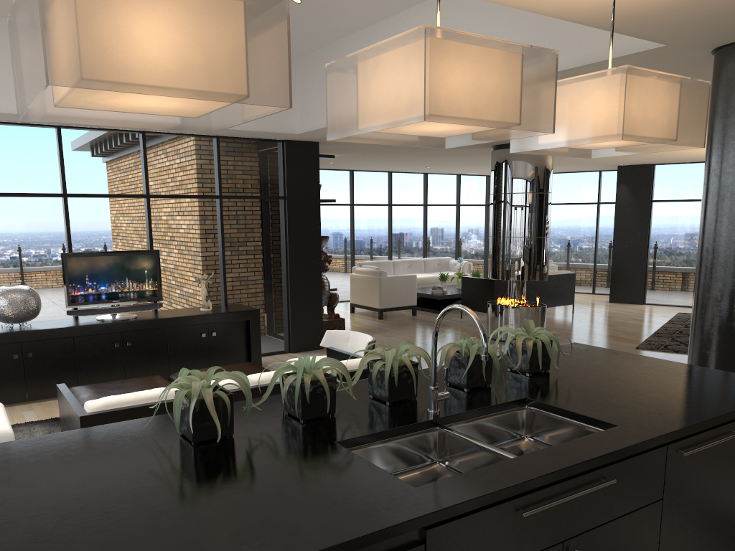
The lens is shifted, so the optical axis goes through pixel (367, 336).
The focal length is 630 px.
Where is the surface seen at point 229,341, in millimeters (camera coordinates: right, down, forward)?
(-1584, 57, 7263)

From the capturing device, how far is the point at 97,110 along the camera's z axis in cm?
172

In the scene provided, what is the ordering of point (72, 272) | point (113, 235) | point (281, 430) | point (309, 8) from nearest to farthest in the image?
point (281, 430), point (309, 8), point (72, 272), point (113, 235)

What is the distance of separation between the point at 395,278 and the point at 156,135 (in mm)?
5087

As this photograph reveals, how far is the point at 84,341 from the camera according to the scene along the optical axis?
6398 millimetres

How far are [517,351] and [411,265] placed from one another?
11.3 m

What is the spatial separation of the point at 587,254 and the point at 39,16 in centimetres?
1437

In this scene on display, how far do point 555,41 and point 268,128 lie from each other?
3.80 meters

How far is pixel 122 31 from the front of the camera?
131 centimetres

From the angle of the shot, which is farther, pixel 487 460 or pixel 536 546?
pixel 487 460

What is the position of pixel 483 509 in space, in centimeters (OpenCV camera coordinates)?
(30, 45, 166)

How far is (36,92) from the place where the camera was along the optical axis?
1.36 metres

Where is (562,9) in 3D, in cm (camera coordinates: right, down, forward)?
(92, -154, 300)

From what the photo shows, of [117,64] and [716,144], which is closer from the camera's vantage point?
[117,64]

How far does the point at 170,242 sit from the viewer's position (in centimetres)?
742

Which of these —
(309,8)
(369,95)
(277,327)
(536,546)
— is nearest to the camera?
(536,546)

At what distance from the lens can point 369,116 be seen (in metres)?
1.99

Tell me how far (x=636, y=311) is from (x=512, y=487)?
36.9ft

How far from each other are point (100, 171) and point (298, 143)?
2406 millimetres

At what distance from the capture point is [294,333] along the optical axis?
8.40 m

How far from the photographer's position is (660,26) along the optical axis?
3.27 metres

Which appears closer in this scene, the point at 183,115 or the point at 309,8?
the point at 183,115

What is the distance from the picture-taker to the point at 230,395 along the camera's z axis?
6.77 ft
